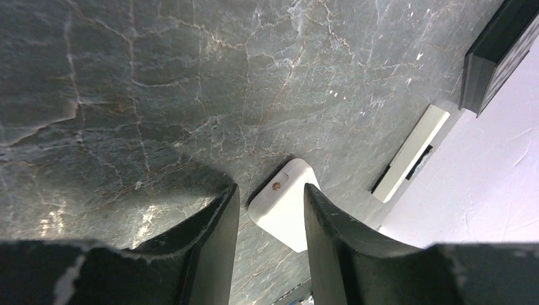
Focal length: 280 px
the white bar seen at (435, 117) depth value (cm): 36.2
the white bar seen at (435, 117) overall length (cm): 14.8
